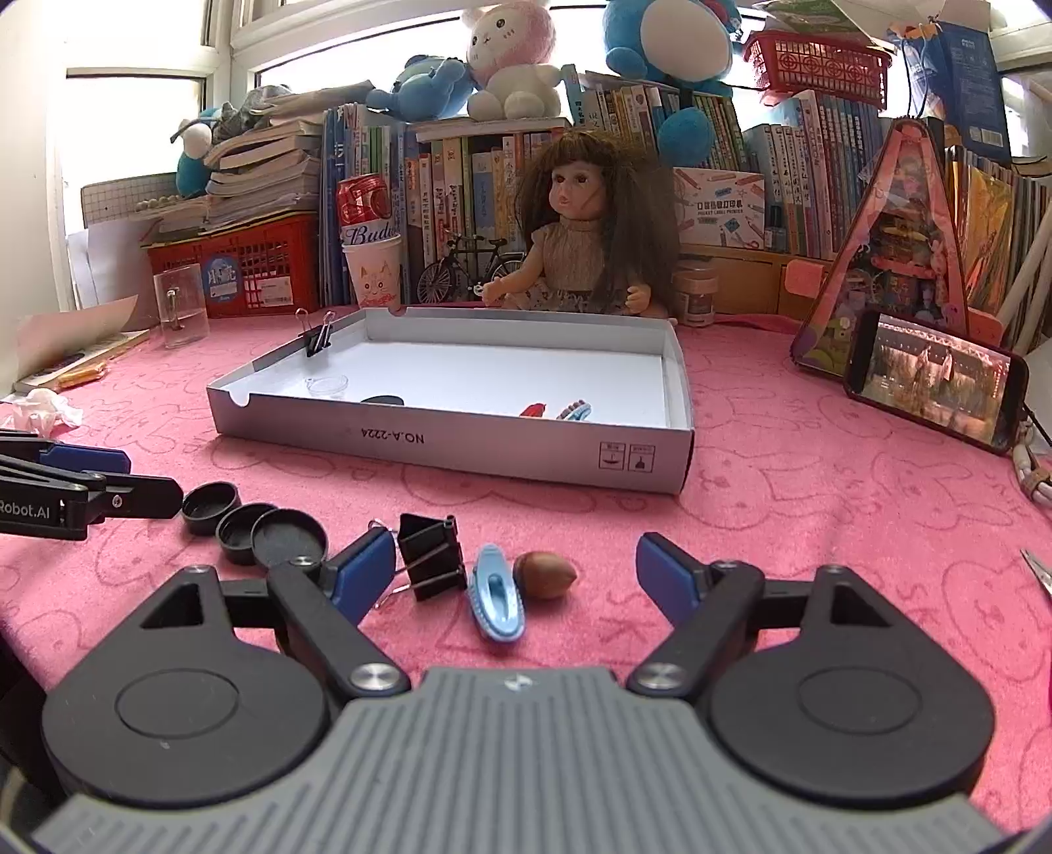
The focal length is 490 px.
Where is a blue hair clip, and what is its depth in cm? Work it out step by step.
Location: (496, 598)
Opposite edges: (469, 603), (516, 588)
Apparent size = sqrt((516 - 469)**2 + (603 - 588)**2) = 49 px
Actual size ~ 1.8 cm
Depth = focal length * actual size / apparent size = 490 * 1.8 / 49 = 18.0 cm
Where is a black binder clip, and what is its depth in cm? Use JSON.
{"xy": [429, 555], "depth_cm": 17.0}
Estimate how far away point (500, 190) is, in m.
0.620
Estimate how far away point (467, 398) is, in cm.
34.9
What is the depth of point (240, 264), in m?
0.661
